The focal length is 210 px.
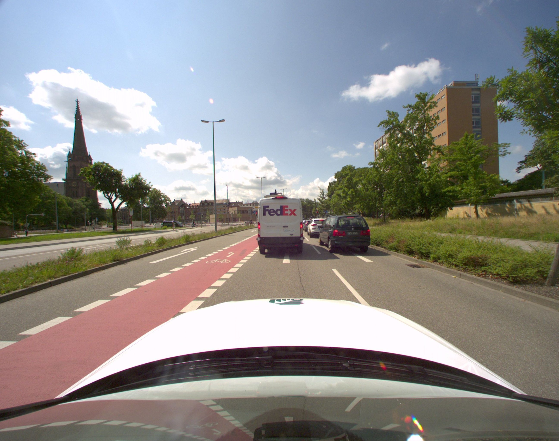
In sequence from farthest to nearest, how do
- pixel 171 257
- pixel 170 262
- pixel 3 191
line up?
pixel 3 191, pixel 171 257, pixel 170 262

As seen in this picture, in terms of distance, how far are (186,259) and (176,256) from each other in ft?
3.81

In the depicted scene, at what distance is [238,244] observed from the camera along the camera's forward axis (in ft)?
44.3

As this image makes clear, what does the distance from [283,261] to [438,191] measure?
78.4 ft

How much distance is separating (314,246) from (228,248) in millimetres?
4830

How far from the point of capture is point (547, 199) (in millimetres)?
20775

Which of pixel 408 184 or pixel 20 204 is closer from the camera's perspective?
pixel 408 184

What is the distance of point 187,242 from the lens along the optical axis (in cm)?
1411

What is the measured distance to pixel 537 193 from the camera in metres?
21.3

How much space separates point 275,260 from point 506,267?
630 centimetres

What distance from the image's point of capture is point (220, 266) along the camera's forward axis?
6.99 metres

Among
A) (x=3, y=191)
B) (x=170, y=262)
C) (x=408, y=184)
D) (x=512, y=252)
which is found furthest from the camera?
(x=3, y=191)

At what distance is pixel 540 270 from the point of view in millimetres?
4459

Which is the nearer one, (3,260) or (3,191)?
(3,260)

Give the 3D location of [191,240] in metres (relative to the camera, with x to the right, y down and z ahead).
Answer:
(-6.60, 1.52, 14.99)

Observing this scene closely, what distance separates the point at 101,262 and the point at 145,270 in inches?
80.9

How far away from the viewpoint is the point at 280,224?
8796 millimetres

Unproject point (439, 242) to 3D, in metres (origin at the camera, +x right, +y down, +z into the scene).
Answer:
(5.38, 0.79, 7.21)

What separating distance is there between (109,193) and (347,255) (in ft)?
123

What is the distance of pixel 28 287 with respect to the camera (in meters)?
4.58

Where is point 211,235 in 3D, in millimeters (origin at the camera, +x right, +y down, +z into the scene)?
(-6445, 1414, 18745)

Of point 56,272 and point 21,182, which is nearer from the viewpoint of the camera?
point 56,272

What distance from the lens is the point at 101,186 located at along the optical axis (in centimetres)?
3175
